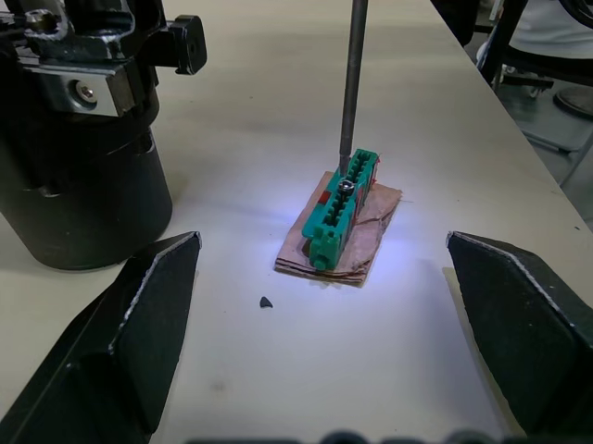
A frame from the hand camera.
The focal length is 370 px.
### What distance is the spot at pixel (382,242) from the camera at? Give it in millimeters. Just the number.
120

### Tell me the distance from the camera to the spot at pixel (480,224). Give it in millimeters. Just the number.
126

### What distance is the spot at pixel (537,426) from the camera at? Give it in millimeters. Just the number.
65

### Which one is closer to the lens, the spot at pixel (209,415) or the spot at pixel (548,175), in this image?
spot at pixel (209,415)

### For this image, determine the depth of the spot at pixel (523,410). Give it in millimeters. Just the number.
68

